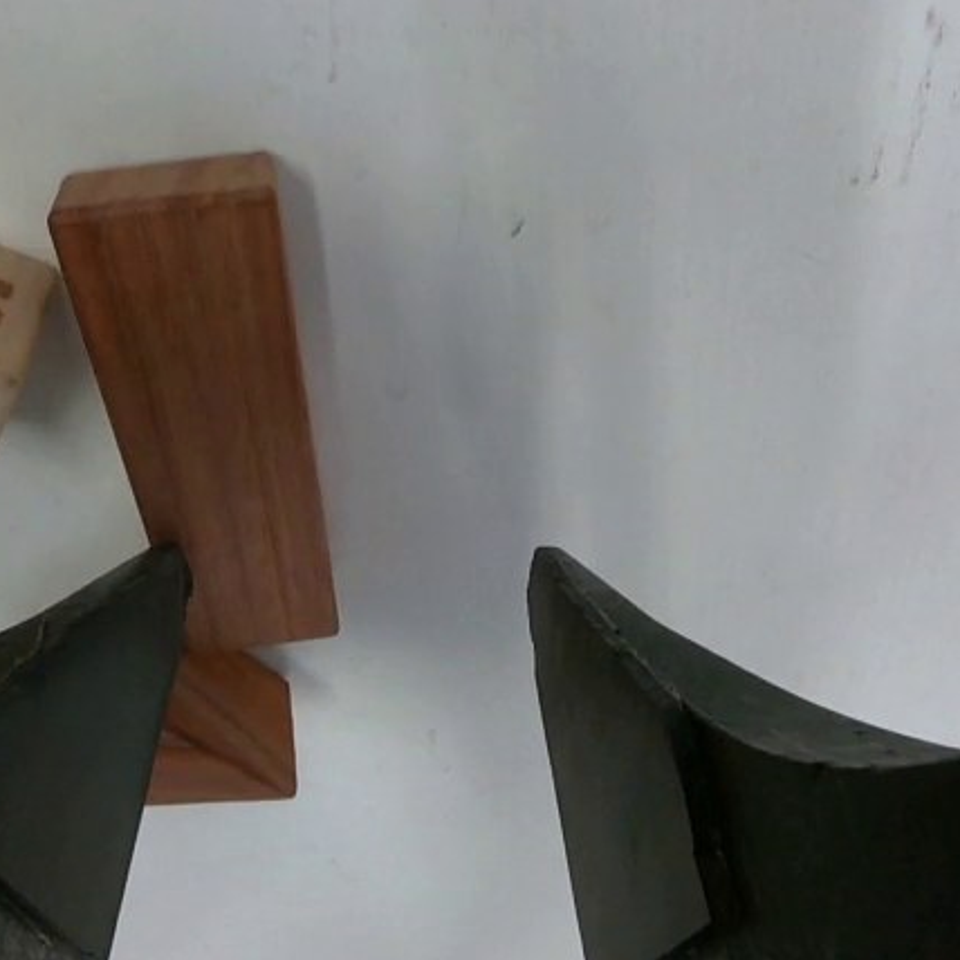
For someone behind the camera facing the same way, is the reddish-brown bar on their right-hand side?

no

Starting from the centre of the picture, which direction leads away from the reddish-brown wedge, right or left?

right

